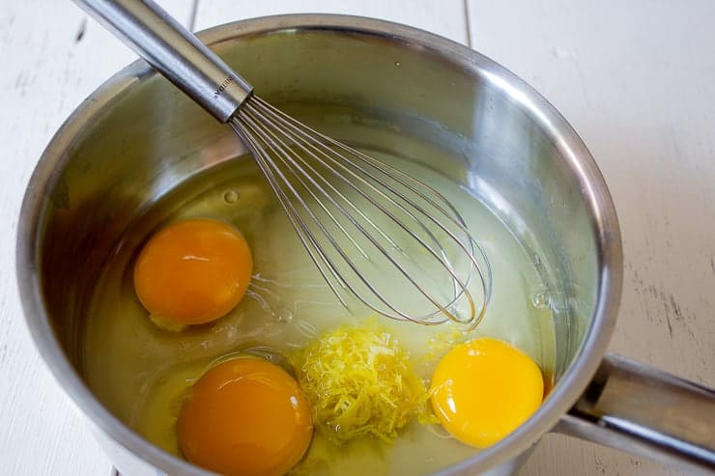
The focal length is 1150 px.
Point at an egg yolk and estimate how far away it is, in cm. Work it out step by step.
Position in the image: (193, 271)
Opposite edges: (137, 295), (248, 248)
Apparent size = sqrt((248 - 137)^2 + (295 - 248)^2) = 121 px
Physical size: about 3.8 cm
Depth = focal length * physical size / apparent size = 1150 * 3.8 / 121 = 36.1 cm
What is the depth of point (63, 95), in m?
0.407
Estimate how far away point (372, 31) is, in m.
0.360
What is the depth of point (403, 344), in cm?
35.8
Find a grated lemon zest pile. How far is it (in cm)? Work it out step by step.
Position in the image: (360, 384)
Opposite edges: (301, 351), (430, 422)
Apparent size = sqrt((430 - 301)^2 + (422 - 351)^2) = 147 px
Physical size: about 4.3 cm
Depth = focal length * physical size / apparent size = 1150 * 4.3 / 147 = 33.6 cm
